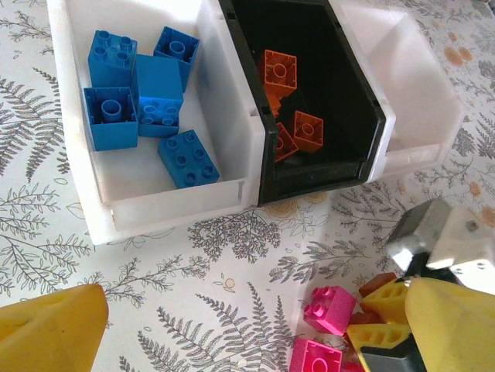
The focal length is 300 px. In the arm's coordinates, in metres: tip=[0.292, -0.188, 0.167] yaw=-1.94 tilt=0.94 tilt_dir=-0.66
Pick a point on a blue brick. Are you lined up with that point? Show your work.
Blue brick: at (182, 154)
Going straight down, the gripper lands at: (181, 314)
Gap right in the picture ~ -0.012 m
Gap up in the picture ~ 0.118 m
Picture right, in the arm's axes = (cos(yaw), sin(yaw)) = (cos(-1.94), sin(-1.94)) = (-0.361, -0.933)
Picture up, in the arm's axes = (-sin(yaw), cos(yaw)) = (0.933, -0.361)
Move = gap right * picture right + gap up * picture up = -0.012 * (-0.361, -0.933) + 0.118 * (0.933, -0.361) = (0.114, -0.031) m
Target = tip + move = (0.292, -0.188) + (0.114, -0.031) = (0.406, -0.219) m
Length of the move = sqrt(0.114**2 + (-0.031)**2) = 0.118 m
Lined up (within 0.02 m)? 0.118 >= 0.02, so no
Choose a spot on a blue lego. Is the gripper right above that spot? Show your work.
Blue lego: at (174, 44)
Going straight down, the gripper lands at: (181, 314)
Gap right in the picture ~ -0.031 m
Gap up in the picture ~ 0.210 m
Picture right, in the arm's axes = (cos(yaw), sin(yaw)) = (cos(-1.94), sin(-1.94)) = (-0.361, -0.933)
Picture up, in the arm's axes = (-sin(yaw), cos(yaw)) = (0.933, -0.361)
Move = gap right * picture right + gap up * picture up = -0.031 * (-0.361, -0.933) + 0.210 * (0.933, -0.361) = (0.207, -0.047) m
Target = tip + move = (0.292, -0.188) + (0.207, -0.047) = (0.499, -0.235) m
Length of the move = sqrt(0.207**2 + (-0.047)**2) = 0.212 m
Lined up (within 0.02 m)? 0.212 >= 0.02, so no
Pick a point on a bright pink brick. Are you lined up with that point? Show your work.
Bright pink brick: at (329, 313)
Going straight down, the gripper lands at: (181, 314)
Gap right in the picture ~ 0.106 m
Gap up in the picture ~ -0.001 m
Picture right, in the arm's axes = (cos(yaw), sin(yaw)) = (cos(-1.94), sin(-1.94)) = (-0.361, -0.933)
Picture up, in the arm's axes = (-sin(yaw), cos(yaw)) = (0.933, -0.361)
Move = gap right * picture right + gap up * picture up = 0.106 * (-0.361, -0.933) + (-0.001) * (0.933, -0.361) = (-0.039, -0.099) m
Target = tip + move = (0.292, -0.188) + (-0.039, -0.099) = (0.253, -0.287) m
Length of the move = sqrt((-0.039)**2 + (-0.099)**2) = 0.106 m
Lined up (within 0.02 m)? 0.106 >= 0.02, so no
